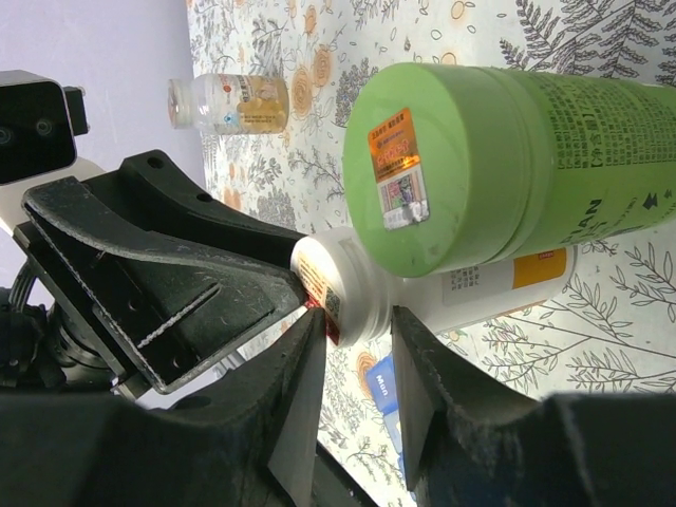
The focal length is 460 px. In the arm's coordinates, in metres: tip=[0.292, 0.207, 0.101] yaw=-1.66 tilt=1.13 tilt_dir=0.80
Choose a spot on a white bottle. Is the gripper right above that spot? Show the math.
White bottle: pixel (221, 105)
Where the gripper would land: (553, 269)
Error right in the picture: about -0.277 m
Error up in the picture: about 0.082 m
Picture right, in the arm's axes = (cos(yaw), sin(yaw)) = (cos(-1.66), sin(-1.66)) = (-0.089, -0.996)
Picture up, in the arm's axes = (-sin(yaw), cos(yaw)) = (0.996, -0.089)
Move = error right * picture right + error up * picture up = -0.277 * (-0.089, -0.996) + 0.082 * (0.996, -0.089) = (0.106, 0.269) m
New position = tip + move = (0.292, 0.207) + (0.106, 0.269) = (0.398, 0.476) m
Distance to move = sqrt(0.106^2 + 0.269^2) = 0.289 m
Lined up (within 0.02 m)? 0.289 >= 0.02, so no
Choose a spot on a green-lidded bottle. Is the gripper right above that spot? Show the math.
Green-lidded bottle: pixel (510, 163)
Where the gripper would land: (553, 269)
Error right in the picture: about 0.056 m (measured parallel to the ground, though from here the point appears left of the landing spot)
Error up in the picture: about 0.051 m
Picture right, in the arm's axes = (cos(yaw), sin(yaw)) = (cos(-1.66), sin(-1.66)) = (-0.089, -0.996)
Picture up, in the arm's axes = (-sin(yaw), cos(yaw)) = (0.996, -0.089)
Move = error right * picture right + error up * picture up = 0.056 * (-0.089, -0.996) + 0.051 * (0.996, -0.089) = (0.046, -0.060) m
New position = tip + move = (0.292, 0.207) + (0.046, -0.060) = (0.338, 0.147) m
Distance to move = sqrt(0.046^2 + (-0.060)^2) = 0.076 m
Lined up (within 0.02 m)? 0.076 >= 0.02, so no
